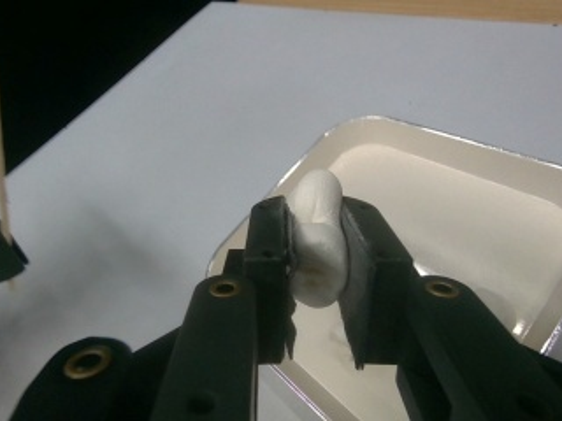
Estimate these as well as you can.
- depth to the spot at pixel (x=230, y=148) (cm): 30.1
- depth to the spot at pixel (x=522, y=86) (cm): 23.2
- depth to the spot at pixel (x=489, y=281) (cm): 17.1
- depth to the spot at pixel (x=76, y=144) (cm): 40.5
- depth to the spot at pixel (x=517, y=278) (cm): 16.8
- depth to the spot at pixel (x=115, y=283) (cm): 26.0
- the spot at pixel (x=120, y=130) range from camera (cm): 38.6
